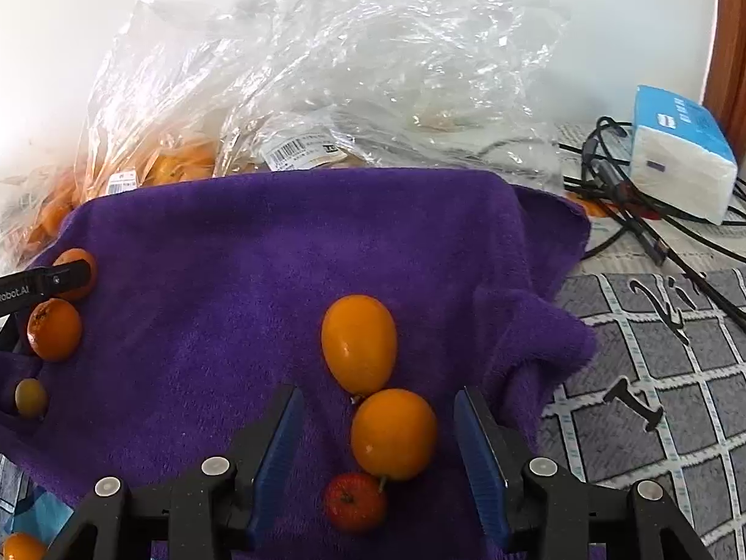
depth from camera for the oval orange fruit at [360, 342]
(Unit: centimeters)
14.2

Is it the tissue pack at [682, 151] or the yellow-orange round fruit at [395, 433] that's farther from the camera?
tissue pack

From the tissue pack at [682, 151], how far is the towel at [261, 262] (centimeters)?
29.6

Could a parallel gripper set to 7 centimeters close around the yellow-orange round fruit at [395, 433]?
Yes

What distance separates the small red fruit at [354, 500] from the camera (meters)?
0.111

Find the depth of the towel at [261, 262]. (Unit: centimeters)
21.3

